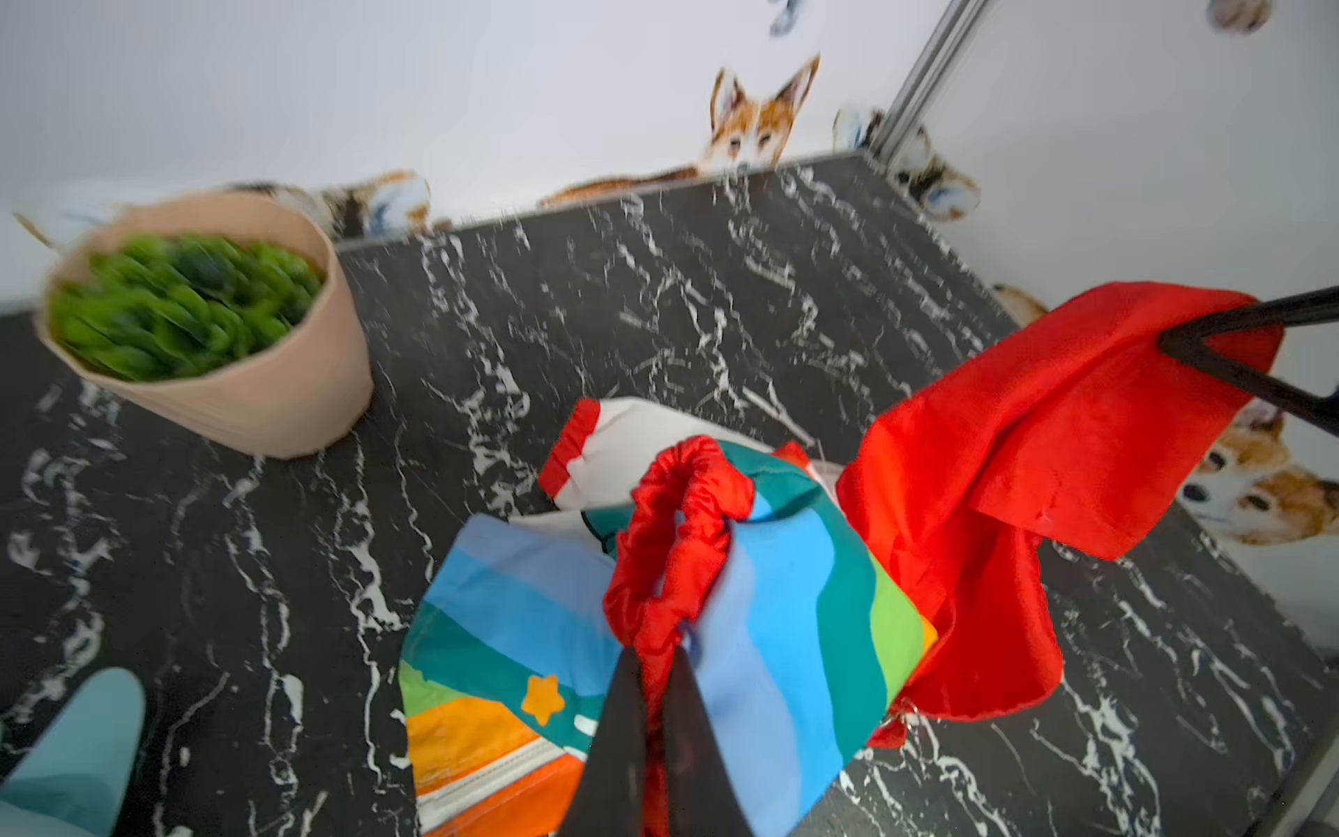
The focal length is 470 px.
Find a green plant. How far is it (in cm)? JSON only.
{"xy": [183, 303], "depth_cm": 24.8}
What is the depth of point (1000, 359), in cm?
26.3
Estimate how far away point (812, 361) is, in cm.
47.1
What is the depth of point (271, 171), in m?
0.392
